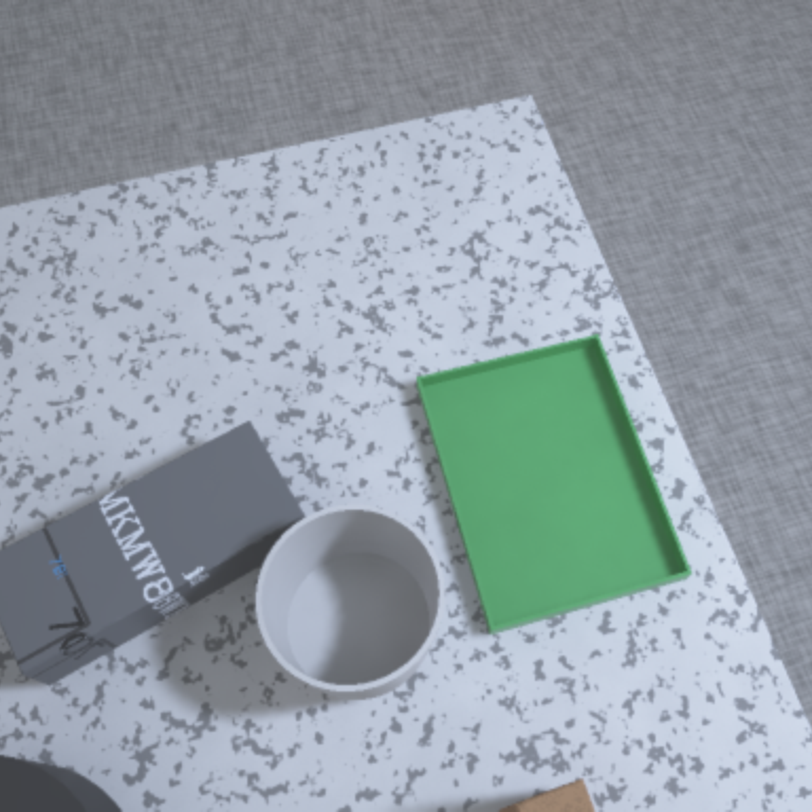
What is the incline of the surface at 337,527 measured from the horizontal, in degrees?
86 degrees.

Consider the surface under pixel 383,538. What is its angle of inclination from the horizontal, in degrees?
86 degrees.

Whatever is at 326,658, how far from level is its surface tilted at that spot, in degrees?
0 degrees.

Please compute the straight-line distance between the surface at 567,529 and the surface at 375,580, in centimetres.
9.4 cm.

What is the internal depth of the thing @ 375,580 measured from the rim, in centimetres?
5.2 cm.

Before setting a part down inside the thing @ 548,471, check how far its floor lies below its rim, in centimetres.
0.9 cm.

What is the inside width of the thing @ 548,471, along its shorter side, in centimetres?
9.3 cm.

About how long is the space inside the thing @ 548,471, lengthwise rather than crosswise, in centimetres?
12.6 cm.

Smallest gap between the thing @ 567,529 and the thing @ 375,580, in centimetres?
2.1 cm.

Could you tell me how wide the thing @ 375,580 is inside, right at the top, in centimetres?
7.0 cm.

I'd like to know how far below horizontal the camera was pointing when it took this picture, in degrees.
65 degrees.

